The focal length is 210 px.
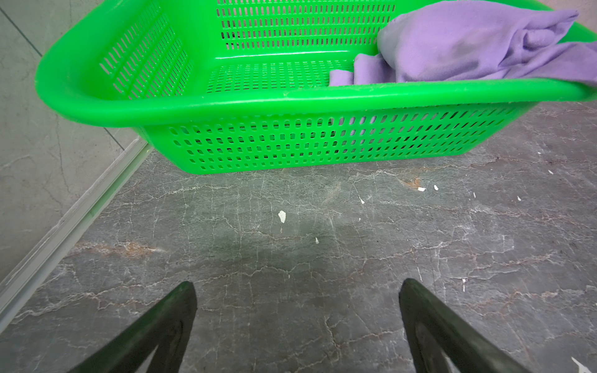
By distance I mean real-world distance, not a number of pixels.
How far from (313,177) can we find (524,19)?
200 mm

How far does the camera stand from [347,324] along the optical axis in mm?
133

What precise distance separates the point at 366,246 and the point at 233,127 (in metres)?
0.126

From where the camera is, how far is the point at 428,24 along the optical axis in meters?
0.203

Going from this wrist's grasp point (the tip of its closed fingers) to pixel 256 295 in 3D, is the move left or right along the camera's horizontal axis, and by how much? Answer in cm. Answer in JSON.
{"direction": "left", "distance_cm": 2.7}

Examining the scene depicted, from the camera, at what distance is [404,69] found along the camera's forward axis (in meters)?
0.192

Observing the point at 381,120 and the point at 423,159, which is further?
the point at 423,159

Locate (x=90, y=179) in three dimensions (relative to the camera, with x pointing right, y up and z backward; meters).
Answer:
(-0.230, -0.001, -0.230)

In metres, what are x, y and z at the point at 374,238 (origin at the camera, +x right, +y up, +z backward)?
(0.060, -0.044, -0.165)

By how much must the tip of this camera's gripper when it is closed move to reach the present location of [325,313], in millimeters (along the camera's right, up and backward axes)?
(19, -32, -42)

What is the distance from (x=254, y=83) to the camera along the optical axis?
0.269m

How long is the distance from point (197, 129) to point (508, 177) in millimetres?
276

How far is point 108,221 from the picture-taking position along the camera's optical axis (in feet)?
0.556

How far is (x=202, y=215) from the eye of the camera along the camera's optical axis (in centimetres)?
17.4

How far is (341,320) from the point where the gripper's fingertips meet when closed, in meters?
0.060

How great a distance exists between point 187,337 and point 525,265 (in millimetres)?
227

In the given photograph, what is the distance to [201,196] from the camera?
18.4 cm

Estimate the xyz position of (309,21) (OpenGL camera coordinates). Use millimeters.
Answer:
(15, 197, -279)

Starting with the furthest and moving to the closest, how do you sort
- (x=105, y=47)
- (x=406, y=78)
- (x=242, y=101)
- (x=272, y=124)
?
(x=406, y=78) > (x=105, y=47) > (x=272, y=124) > (x=242, y=101)

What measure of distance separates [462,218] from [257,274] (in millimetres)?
173

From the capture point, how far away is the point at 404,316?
0.299 feet

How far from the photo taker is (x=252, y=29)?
0.279 metres

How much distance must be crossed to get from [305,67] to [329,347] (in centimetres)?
29.1

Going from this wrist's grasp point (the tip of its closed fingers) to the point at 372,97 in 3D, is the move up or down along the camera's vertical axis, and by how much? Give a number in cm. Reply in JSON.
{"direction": "up", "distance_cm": 8.9}

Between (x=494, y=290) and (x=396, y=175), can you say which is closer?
(x=494, y=290)

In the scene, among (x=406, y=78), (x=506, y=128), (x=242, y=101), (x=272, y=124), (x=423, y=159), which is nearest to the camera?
(x=242, y=101)

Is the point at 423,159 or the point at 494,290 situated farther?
the point at 423,159
